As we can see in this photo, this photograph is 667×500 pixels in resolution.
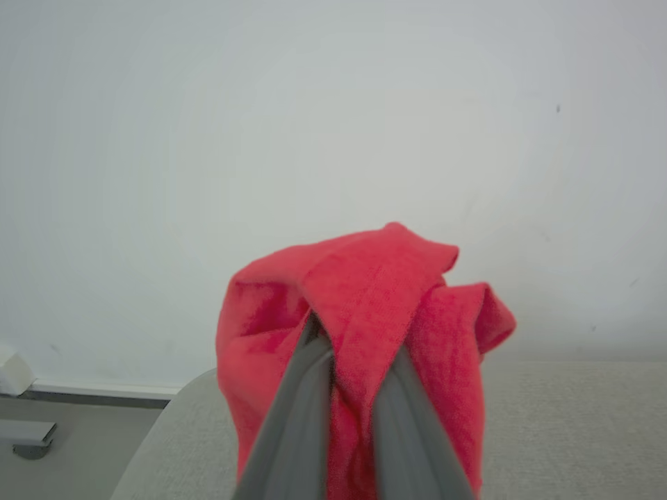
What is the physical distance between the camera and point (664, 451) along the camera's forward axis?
0.25 metres

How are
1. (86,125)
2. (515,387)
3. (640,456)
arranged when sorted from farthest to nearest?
(86,125)
(515,387)
(640,456)

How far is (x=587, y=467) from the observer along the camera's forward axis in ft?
0.80

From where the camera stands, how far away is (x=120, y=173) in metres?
0.51

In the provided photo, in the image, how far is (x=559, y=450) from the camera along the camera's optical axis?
0.26m

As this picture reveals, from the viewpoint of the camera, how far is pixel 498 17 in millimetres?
341

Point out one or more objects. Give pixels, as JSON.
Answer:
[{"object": "red cloth", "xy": [367, 277]}]

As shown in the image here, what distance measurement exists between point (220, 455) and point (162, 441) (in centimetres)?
6.0

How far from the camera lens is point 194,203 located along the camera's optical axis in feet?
1.69

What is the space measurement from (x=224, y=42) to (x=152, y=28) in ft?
0.30

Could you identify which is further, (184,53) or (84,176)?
(84,176)

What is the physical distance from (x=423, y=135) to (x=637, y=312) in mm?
427

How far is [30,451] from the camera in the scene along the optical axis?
638mm

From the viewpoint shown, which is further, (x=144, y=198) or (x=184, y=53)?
(x=144, y=198)

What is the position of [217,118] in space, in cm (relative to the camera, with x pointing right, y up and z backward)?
(-15.2, 17.3, -44.6)

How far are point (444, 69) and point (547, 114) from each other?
130 mm

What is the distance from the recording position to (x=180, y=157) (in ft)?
1.58

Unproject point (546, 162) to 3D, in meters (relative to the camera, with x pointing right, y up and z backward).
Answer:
(0.259, 0.107, -0.406)
